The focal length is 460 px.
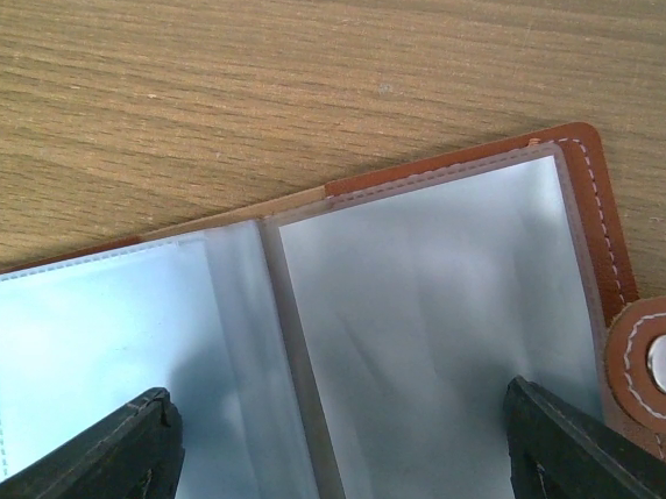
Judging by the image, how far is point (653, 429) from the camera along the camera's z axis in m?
0.079

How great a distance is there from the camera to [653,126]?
10.1 centimetres

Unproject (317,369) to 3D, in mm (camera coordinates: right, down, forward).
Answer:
(-3, 25, 94)

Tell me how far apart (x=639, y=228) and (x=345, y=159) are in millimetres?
68

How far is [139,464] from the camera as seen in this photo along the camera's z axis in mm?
78

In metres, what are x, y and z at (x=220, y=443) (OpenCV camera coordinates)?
(-0.023, 0.040, 0.094)

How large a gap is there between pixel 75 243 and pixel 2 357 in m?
0.029

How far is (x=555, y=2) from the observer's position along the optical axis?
0.343 ft

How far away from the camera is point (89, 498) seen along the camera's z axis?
6.3cm

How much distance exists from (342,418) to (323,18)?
0.091 m

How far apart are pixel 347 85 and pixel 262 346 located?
0.062 meters

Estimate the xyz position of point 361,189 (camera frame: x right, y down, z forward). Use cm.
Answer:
(0.6, -1.3, 9.8)

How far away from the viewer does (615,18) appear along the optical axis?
0.103 meters

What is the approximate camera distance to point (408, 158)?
0.104 m

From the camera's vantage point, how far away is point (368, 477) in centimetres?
9.3

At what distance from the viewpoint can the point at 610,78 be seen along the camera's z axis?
0.335ft

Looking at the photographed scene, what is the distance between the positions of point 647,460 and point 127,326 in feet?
0.309

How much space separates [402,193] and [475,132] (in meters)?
0.025
